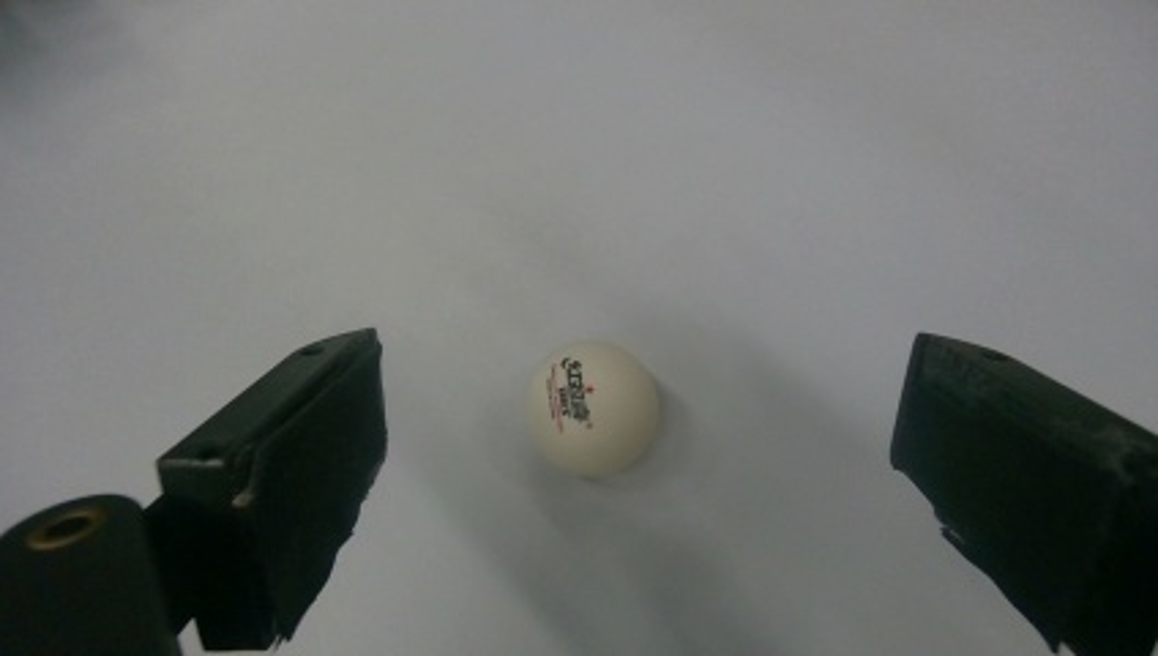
Width-wise, the ball comes in at 3.7 centimetres.
In this image, the depth of the ball is roughly 16.0 centimetres.
